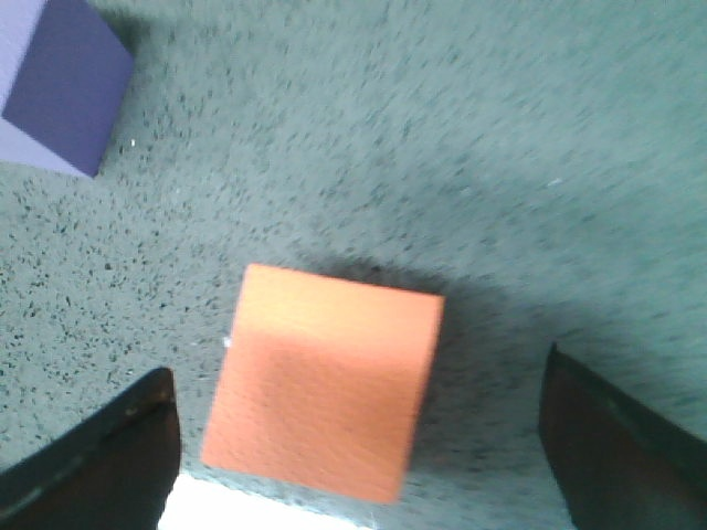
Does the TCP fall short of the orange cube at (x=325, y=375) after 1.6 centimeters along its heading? Yep.
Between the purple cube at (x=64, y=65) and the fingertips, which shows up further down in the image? The fingertips.
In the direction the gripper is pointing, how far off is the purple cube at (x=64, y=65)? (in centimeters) Approx. 12 centimeters.
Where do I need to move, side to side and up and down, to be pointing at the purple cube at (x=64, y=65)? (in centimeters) Left 11 centimeters, then up 6 centimeters.
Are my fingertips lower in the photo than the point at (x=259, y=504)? Nope.
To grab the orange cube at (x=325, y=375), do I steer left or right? Left.
